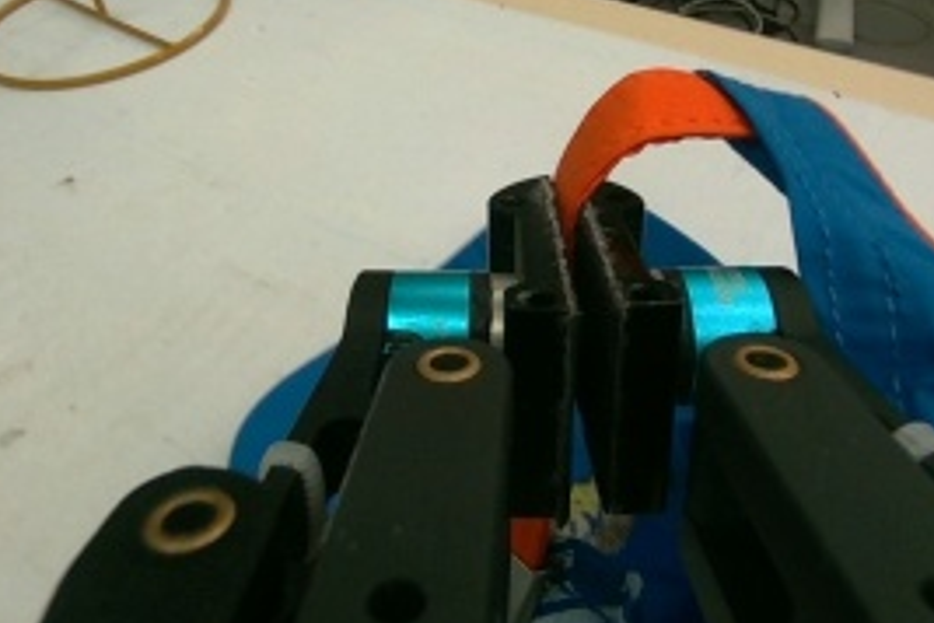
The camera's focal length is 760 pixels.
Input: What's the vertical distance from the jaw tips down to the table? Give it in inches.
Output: 5.6 inches
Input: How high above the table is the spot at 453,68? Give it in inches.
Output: 0.0 inches
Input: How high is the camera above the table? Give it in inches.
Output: 8.8 inches
